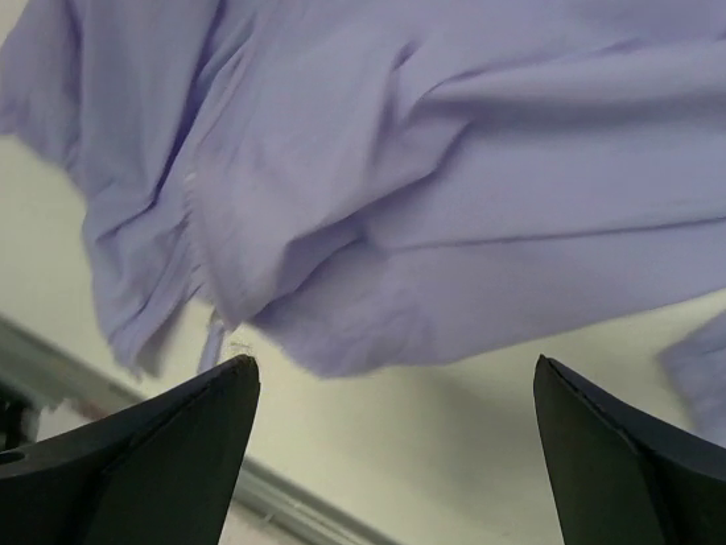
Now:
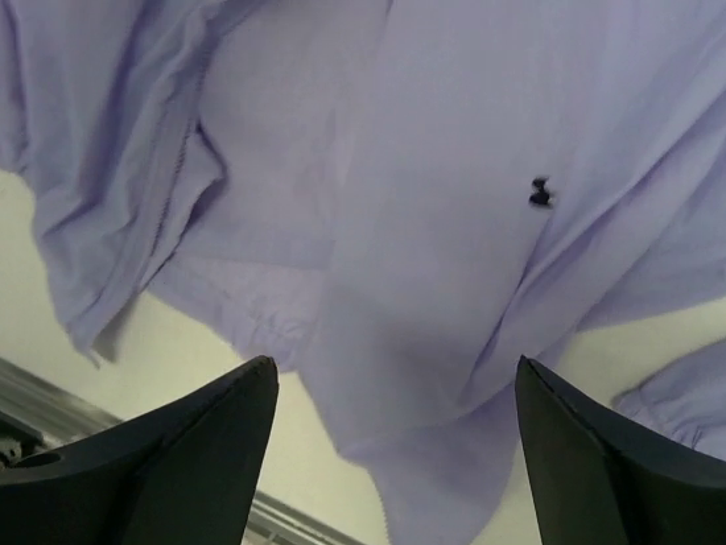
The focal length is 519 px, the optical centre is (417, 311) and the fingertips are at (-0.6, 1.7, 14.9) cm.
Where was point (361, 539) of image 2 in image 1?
[366, 521]
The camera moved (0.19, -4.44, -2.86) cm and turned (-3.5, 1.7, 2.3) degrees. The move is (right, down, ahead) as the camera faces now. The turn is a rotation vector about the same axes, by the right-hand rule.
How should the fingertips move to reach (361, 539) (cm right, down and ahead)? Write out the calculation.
Same point in image 1: (366, 521)
Lens distortion: small
Corrected for the turn = (366, 521) rotated by (3.5, -1.7, -2.3) degrees = (359, 488)
Disparity in y = 488 - 539 = -51 px
Pixels from centre = 488 - 311 = 177 px
Depth = (focal length × move down - pixels from centre × move ahead) / disparity = (519 × (-4.44) - 177 × (-2.86)) / (-51) = (-2304.36 - (-506.22)) / (-51) = -1798.14 / (-51) = 35.3 cm
Right of the camera = (x - centre x) × depth / focal length = (361 - 417) × 35.3 / 519 = -3.8 cm
Down from the camera = (y - centre y) × depth / focal length = (539 - 311) × 35.3 / 519 = 15.5 cm
From the fingertips = (right, down, depth) - fingertips = (-3.8, 15.5, 35.3) - (-0.6, 1.7, 14.9) = (-3.2, 13.8, 20.4) cm
Between the fingers? no
